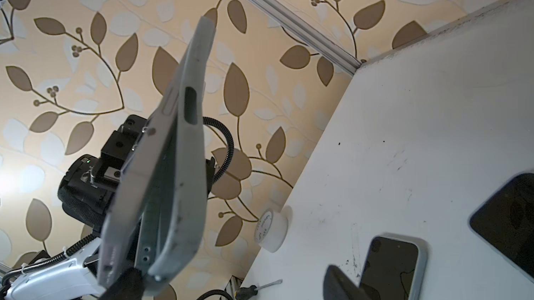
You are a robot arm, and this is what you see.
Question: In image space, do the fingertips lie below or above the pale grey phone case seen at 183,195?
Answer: Below.

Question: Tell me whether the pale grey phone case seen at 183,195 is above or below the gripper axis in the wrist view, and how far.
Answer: 0.042 m up.

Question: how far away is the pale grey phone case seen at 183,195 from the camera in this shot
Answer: 0.072 m.

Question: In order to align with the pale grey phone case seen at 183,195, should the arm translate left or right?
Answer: Left.

